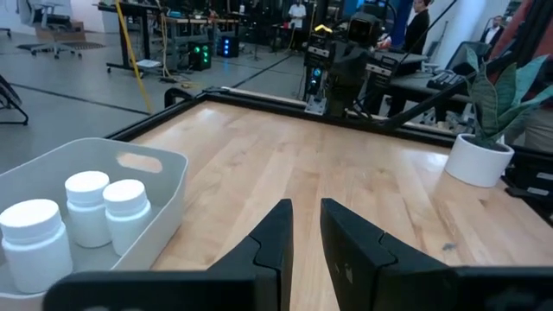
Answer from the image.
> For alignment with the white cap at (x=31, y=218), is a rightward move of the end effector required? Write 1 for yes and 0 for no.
0
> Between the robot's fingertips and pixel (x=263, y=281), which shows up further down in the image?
In the image, pixel (x=263, y=281) appears further down.
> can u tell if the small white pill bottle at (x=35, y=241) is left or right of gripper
From what I can see, left.
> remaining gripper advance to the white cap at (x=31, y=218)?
90 mm more.
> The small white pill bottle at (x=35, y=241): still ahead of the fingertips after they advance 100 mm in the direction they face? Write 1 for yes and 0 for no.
0
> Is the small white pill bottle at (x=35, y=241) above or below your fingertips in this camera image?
In the camera image, the small white pill bottle at (x=35, y=241) is below the fingertips.
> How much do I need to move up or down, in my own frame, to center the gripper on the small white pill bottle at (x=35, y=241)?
The small white pill bottle at (x=35, y=241) is 81 mm down.
